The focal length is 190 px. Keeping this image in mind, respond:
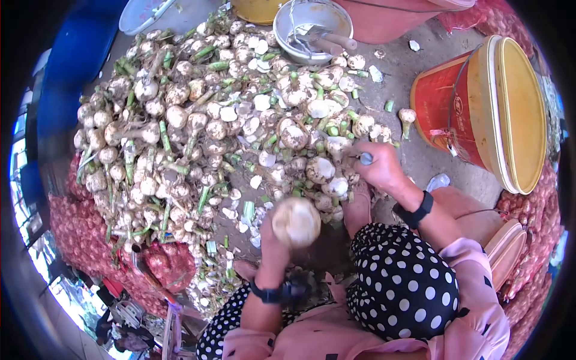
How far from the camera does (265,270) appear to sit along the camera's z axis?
0.282m

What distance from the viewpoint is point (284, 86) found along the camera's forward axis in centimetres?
38.1

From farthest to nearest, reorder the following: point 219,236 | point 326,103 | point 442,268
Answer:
point 219,236, point 326,103, point 442,268

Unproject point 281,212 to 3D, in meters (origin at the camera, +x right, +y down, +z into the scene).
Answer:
(-0.012, 0.034, 0.228)

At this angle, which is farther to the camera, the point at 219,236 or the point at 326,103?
the point at 219,236

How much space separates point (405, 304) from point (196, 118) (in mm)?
473

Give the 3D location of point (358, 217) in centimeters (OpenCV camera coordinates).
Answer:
(18.9, 9.2, 49.6)

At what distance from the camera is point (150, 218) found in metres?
0.405

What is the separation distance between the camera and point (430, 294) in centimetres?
13.3

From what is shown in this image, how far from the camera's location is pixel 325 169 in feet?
1.266

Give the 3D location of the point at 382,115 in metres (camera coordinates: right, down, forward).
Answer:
(0.265, -0.202, 0.464)

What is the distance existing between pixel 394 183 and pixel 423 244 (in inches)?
4.49

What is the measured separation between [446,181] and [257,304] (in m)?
0.643

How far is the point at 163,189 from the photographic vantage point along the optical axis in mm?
375

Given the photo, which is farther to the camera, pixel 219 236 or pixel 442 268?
pixel 219 236

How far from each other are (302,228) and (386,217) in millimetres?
459

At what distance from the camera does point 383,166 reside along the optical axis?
0.273 metres

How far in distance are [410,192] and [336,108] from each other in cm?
25.6

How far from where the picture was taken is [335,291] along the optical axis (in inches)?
14.74

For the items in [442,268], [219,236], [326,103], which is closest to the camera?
[442,268]

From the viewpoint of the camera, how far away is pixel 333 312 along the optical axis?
1.071ft

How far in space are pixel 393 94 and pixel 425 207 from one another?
1.216 ft
